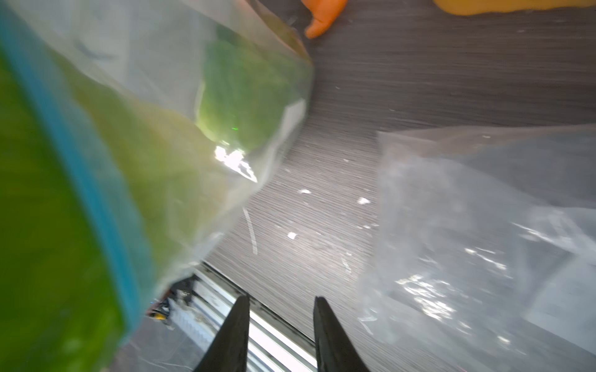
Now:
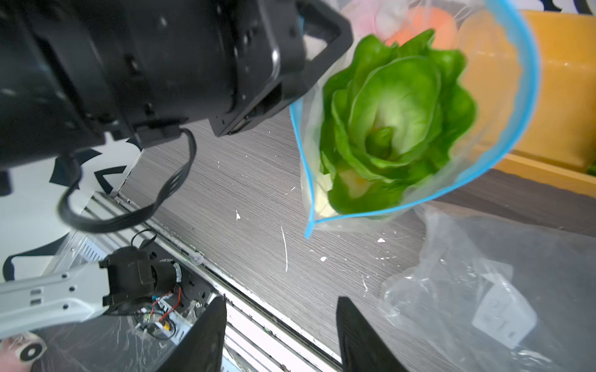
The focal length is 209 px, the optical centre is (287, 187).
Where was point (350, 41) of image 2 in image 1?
moved
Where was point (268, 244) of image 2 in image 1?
[232, 224]
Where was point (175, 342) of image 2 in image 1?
[180, 327]
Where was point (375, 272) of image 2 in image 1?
[358, 247]
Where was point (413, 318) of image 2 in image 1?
[417, 307]
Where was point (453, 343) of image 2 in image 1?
[485, 344]
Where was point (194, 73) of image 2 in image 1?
moved
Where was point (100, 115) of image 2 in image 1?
moved
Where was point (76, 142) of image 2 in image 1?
moved
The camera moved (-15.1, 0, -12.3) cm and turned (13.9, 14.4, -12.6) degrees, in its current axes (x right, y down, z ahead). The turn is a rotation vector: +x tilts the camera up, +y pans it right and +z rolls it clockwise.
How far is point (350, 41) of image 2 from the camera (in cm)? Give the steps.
In image 1: it moved, so can't triangulate
Estimated depth ≈ 14.0 cm
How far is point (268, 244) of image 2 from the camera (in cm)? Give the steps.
In image 1: (232, 224)
Lens distortion: small
Without the rotation = (232, 224) rotated by (-13.9, -14.4, 12.6) degrees = (149, 265)
Parallax in x = 149 − 268 = -119 px
Pixels from centre = 149 − 287 = -138 px
Depth = (focal length × move right − pixels from centre × move ahead) ÷ parallax = (209 × (-15.1) − (-138) × (-12.3)) ÷ (-119) = (-3155.9 − 1697.4) ÷ (-119) = -4853.3 ÷ (-119) = 40.8 cm
